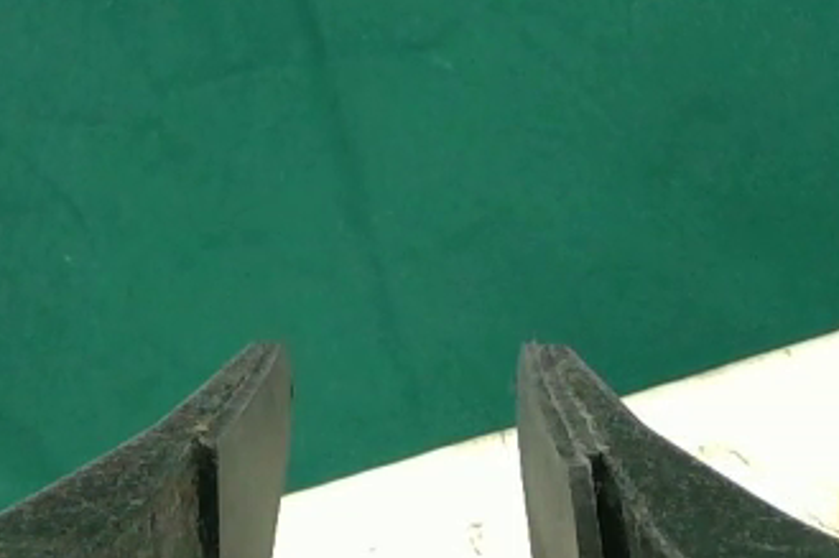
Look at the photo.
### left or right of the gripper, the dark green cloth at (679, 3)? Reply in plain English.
I'm going with right.

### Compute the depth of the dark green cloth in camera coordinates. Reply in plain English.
It's roughly 29.8 cm from the lens.

